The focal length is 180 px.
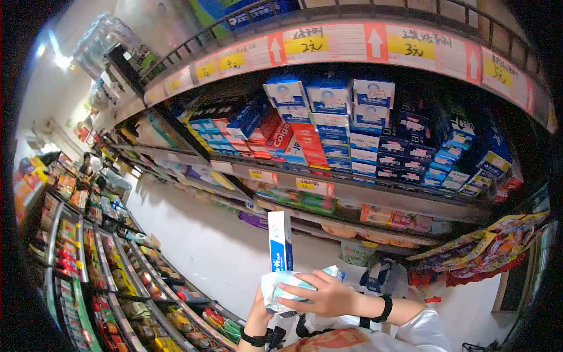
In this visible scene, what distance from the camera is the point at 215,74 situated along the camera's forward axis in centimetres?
19.7

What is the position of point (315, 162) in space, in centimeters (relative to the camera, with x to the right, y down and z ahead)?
(5.9, -2.6, 37.9)

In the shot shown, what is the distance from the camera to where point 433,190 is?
0.895ft

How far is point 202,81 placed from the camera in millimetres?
213

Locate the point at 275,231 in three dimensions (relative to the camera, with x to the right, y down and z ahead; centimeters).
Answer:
(-2.6, 11.8, 36.4)

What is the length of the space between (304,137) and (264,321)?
406 millimetres

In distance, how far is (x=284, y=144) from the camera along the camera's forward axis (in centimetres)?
39.6

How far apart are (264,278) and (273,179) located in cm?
25.5

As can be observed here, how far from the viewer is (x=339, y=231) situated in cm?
84.8

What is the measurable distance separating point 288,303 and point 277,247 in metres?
0.120

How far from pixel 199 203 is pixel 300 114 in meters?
1.781

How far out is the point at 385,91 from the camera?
0.504 ft

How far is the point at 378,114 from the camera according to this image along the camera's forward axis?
0.189 metres

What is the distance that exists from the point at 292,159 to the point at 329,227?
1.848 feet

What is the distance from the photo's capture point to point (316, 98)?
0.180 metres

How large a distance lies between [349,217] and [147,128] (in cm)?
94.1

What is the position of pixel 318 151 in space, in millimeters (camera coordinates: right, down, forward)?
(58, -43, 333)

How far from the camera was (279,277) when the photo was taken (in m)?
0.300
